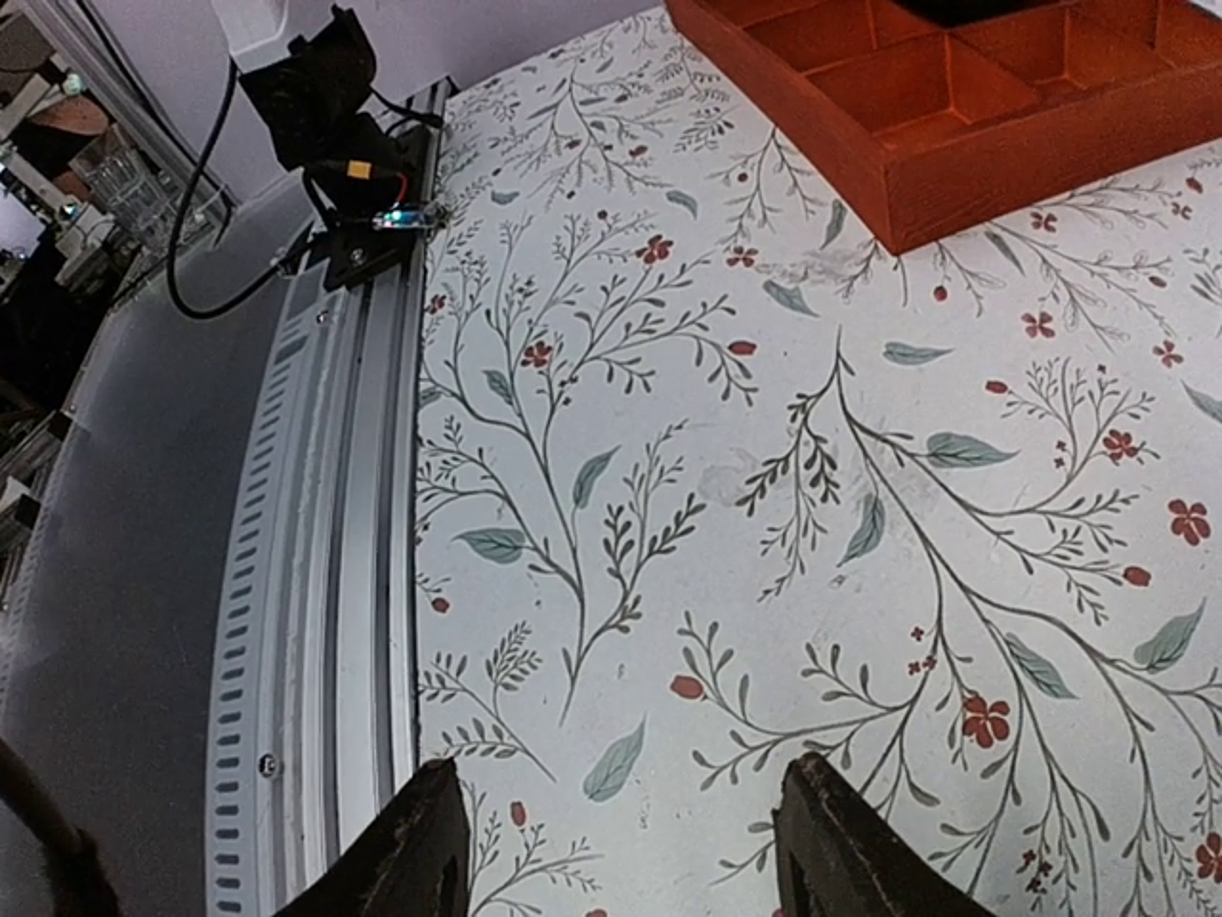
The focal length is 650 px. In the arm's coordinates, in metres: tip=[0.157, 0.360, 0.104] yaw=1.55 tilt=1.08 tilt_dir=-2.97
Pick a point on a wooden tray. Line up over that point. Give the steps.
Wooden tray: at (1003, 144)
Where the gripper would land: (738, 808)
Error right in the picture ≈ 0.151 m
Error up in the picture ≈ 0.208 m
Picture right, in the arm's axes = (cos(yaw), sin(yaw)) = (cos(1.55), sin(1.55)) = (0.021, 1.000)
Picture up, in the arm's axes = (-sin(yaw), cos(yaw)) = (-1.000, 0.021)
Move = error right × picture right + error up × picture up = 0.151 × (0.021, 1.000) + 0.208 × (-1.000, 0.021) = (-0.205, 0.155) m
Target = tip + move = (0.157, 0.360) + (-0.205, 0.155) = (-0.048, 0.515) m
Distance to move = √((-0.205)² + 0.155²) = 0.257 m
Lined up before the move (within 0.02 m)? 0.257 ≥ 0.02, so no
